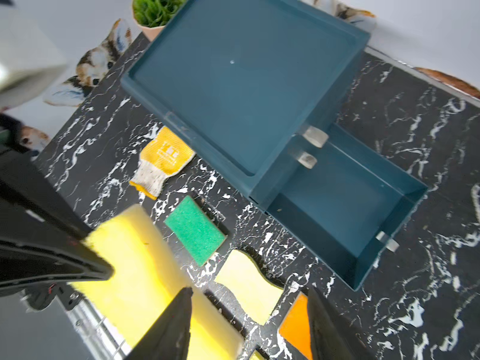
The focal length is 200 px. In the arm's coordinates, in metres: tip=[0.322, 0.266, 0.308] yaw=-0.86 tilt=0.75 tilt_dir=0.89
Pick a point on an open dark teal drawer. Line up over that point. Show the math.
Open dark teal drawer: at (414, 193)
Spot straight below the gripper: (277, 257)
Gap right in the picture ≈ 0.225 m
Gap up in the picture ≈ 0.098 m
Picture right, in the arm's axes = (cos(yaw), sin(yaw)) = (cos(-0.86), sin(-0.86)) = (0.652, -0.758)
Picture up, in the arm's axes = (-sin(yaw), cos(yaw)) = (0.758, 0.652)
Move = gap right · picture right + gap up · picture up = 0.225 · (0.652, -0.758) + 0.098 · (0.758, 0.652) = (0.221, -0.107) m
Goal = tip + move = (0.322, 0.266) + (0.221, -0.107) = (0.543, 0.159) m
Length of the move = √(0.221² + (-0.107)²) = 0.246 m
Lined up already (within 0.02 m)? 0.246 ≥ 0.02, so no
